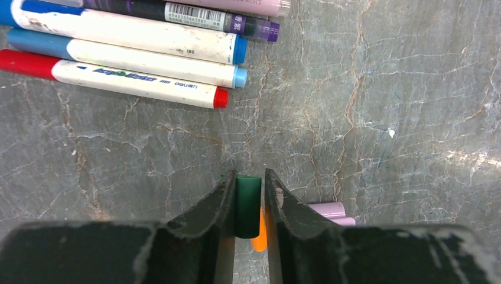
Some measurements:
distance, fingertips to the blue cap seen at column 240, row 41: 3 inches
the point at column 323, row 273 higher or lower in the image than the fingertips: lower
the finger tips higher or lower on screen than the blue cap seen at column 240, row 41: lower
